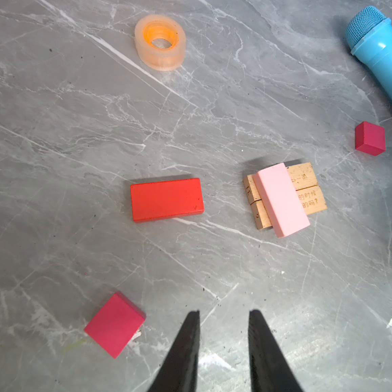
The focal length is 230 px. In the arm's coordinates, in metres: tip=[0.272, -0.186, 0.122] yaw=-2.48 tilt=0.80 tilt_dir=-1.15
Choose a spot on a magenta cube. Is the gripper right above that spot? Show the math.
Magenta cube: at (115, 323)
Spot straight below the gripper: (192, 297)
Offset right in the picture: about -0.057 m
Offset up in the picture: about -0.014 m
Picture right, in the arm's axes = (cos(yaw), sin(yaw)) = (cos(-2.48), sin(-2.48)) = (-0.789, -0.614)
Picture up, in the arm's axes = (-sin(yaw), cos(yaw)) = (0.614, -0.789)
Move = offset right * picture right + offset up * picture up = -0.057 * (-0.789, -0.614) + (-0.014) * (0.614, -0.789) = (0.036, 0.046) m
Goal = tip + move = (0.272, -0.186) + (0.036, 0.046) = (0.308, -0.140) m
Distance to move = sqrt(0.036^2 + 0.046^2) = 0.058 m
Lined up (within 0.02 m)? 0.058 >= 0.02, so no
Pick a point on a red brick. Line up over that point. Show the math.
Red brick: at (166, 198)
Spot straight below the gripper: (192, 297)
Offset right in the picture: about -0.027 m
Offset up in the picture: about 0.076 m
Picture right, in the arm's axes = (cos(yaw), sin(yaw)) = (cos(-2.48), sin(-2.48)) = (-0.789, -0.614)
Picture up, in the arm's axes = (-sin(yaw), cos(yaw)) = (0.614, -0.789)
Move = offset right * picture right + offset up * picture up = -0.027 * (-0.789, -0.614) + 0.076 * (0.614, -0.789) = (0.068, -0.043) m
Goal = tip + move = (0.272, -0.186) + (0.068, -0.043) = (0.340, -0.229) m
Distance to move = sqrt(0.068^2 + (-0.043)^2) = 0.080 m
Lined up before moving (within 0.02 m)? 0.080 >= 0.02, so no
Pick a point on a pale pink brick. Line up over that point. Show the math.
Pale pink brick: at (281, 201)
Spot straight below the gripper: (192, 297)
Offset right in the picture: about 0.074 m
Offset up in the picture: about 0.075 m
Picture right, in the arm's axes = (cos(yaw), sin(yaw)) = (cos(-2.48), sin(-2.48)) = (-0.789, -0.614)
Picture up, in the arm's axes = (-sin(yaw), cos(yaw)) = (0.614, -0.789)
Move = offset right * picture right + offset up * picture up = 0.074 * (-0.789, -0.614) + 0.075 * (0.614, -0.789) = (-0.012, -0.105) m
Goal = tip + move = (0.272, -0.186) + (-0.012, -0.105) = (0.260, -0.291) m
Distance to move = sqrt((-0.012)^2 + (-0.105)^2) = 0.106 m
Lined up before moving (within 0.02 m)? 0.106 >= 0.02, so no
